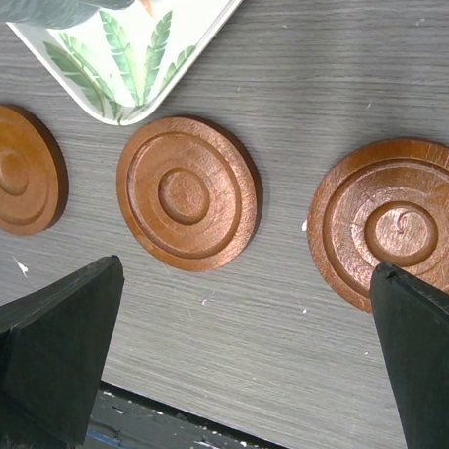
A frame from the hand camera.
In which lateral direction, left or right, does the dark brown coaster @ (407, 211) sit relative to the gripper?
right
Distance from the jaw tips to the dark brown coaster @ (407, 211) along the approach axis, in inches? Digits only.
3.0
